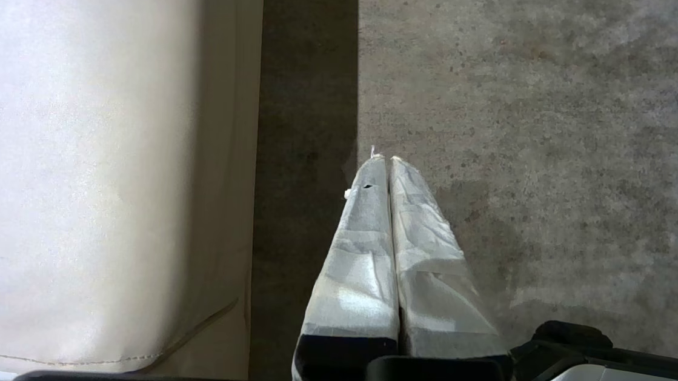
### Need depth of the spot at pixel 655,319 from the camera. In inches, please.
Around 23.8 inches.

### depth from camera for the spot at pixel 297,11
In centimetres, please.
Around 64.8 centimetres.

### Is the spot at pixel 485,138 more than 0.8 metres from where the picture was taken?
No.

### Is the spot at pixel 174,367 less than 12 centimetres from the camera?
No.

